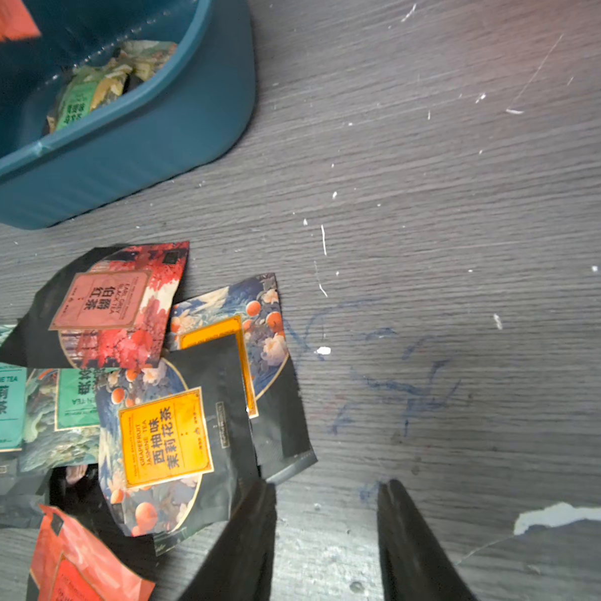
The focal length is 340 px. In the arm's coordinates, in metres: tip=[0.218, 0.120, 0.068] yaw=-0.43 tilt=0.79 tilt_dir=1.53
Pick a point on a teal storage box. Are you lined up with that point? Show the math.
Teal storage box: pixel (187, 105)
Going straight down, the gripper lands at: (384, 460)
Error right in the image ≈ -0.087 m
Error up in the image ≈ 0.159 m
Image right, in the arm's axes = (cos(yaw), sin(yaw)) = (cos(-0.43), sin(-0.43)) = (0.909, -0.417)
Image up, in the arm's axes = (-sin(yaw), cos(yaw)) = (0.417, 0.909)
Move = error right × image right + error up × image up = -0.087 × (0.909, -0.417) + 0.159 × (0.417, 0.909) = (-0.013, 0.181) m
Goal = tip + move = (0.218, 0.120) + (-0.013, 0.181) = (0.205, 0.301) m
Length of the move = √((-0.013)² + 0.181²) = 0.181 m
Lined up (within 0.02 m)? 0.181 ≥ 0.02, so no
